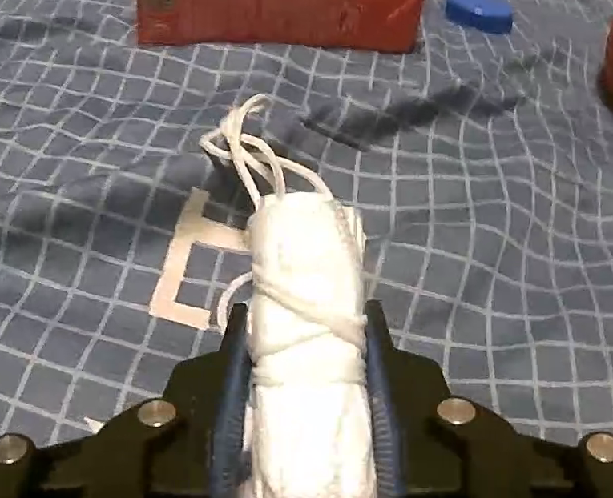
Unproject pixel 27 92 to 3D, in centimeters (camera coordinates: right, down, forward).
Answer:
(-11.8, -6.3, 17.5)

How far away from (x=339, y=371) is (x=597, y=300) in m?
0.101

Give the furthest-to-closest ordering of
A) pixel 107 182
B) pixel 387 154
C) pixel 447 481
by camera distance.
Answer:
pixel 387 154
pixel 107 182
pixel 447 481

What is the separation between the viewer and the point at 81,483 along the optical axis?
0.211 ft

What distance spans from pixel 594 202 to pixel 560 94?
69 mm

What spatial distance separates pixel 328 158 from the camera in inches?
6.50

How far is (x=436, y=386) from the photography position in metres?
0.087

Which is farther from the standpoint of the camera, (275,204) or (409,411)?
(275,204)

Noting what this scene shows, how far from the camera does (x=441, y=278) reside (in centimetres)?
13.9

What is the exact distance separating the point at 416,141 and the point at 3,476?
0.163 metres

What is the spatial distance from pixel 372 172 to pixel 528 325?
0.072 metres

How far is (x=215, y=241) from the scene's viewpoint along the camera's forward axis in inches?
5.66

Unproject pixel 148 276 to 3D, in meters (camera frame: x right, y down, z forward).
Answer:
(-0.044, 0.008, 0.134)

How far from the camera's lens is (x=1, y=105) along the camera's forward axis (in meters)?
0.169

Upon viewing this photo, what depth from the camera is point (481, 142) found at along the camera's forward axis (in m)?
0.178

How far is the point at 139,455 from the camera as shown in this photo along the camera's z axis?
0.229 feet

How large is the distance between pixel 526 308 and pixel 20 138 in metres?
0.185

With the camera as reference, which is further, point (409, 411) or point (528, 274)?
point (528, 274)

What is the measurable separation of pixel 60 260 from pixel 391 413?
10.2cm

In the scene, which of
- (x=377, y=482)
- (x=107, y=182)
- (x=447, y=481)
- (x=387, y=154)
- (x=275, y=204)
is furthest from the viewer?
(x=387, y=154)

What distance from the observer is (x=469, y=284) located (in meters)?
0.139

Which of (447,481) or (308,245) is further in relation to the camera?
(308,245)

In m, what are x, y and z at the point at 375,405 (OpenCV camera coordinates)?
(0.013, 0.030, 0.089)
